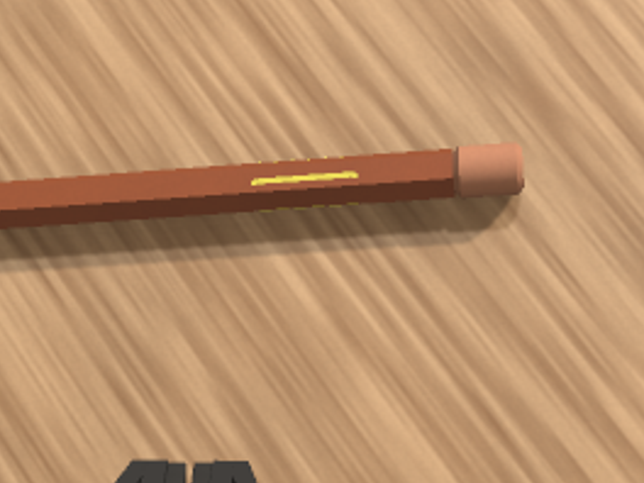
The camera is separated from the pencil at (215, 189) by 23.4 cm.
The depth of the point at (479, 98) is 24.0 cm.
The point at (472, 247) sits 23.3 cm from the camera.
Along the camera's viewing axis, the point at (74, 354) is 23.8 cm out.
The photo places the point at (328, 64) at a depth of 24.6 cm.
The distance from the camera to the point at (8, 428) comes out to 23.6 cm.
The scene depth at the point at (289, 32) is 24.9 cm.
